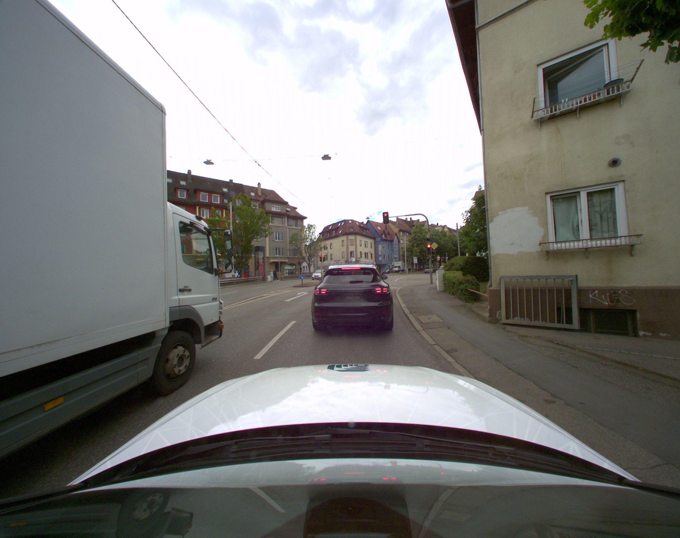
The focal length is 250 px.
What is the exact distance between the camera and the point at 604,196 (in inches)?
210

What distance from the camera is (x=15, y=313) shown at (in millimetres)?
1567

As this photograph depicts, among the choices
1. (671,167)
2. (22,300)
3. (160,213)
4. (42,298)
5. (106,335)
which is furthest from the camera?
(671,167)

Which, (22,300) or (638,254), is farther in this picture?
(638,254)

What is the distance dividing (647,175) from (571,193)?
1100 mm

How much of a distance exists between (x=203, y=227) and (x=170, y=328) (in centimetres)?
154

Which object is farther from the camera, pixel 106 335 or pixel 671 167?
pixel 671 167

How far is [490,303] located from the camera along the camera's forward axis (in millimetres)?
6238

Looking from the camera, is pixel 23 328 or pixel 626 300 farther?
pixel 626 300

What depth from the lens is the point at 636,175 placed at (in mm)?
4985

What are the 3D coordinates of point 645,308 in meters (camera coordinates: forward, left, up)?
(4.81, -5.69, -0.76)

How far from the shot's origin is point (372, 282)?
18.8ft

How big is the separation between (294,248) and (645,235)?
55.3m

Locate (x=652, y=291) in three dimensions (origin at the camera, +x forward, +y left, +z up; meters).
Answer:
(4.78, -5.78, -0.45)

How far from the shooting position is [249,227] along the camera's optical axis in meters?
30.3

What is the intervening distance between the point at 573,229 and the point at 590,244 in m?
0.46

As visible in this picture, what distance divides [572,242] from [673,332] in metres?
2.19

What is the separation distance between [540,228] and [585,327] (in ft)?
7.58

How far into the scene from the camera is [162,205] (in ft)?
10.7

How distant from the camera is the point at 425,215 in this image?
2024cm

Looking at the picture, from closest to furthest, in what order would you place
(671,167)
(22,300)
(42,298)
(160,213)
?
(22,300) → (42,298) → (160,213) → (671,167)

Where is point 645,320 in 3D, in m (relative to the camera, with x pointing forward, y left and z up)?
(4.82, -5.69, -1.00)

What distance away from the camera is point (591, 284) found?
533 cm
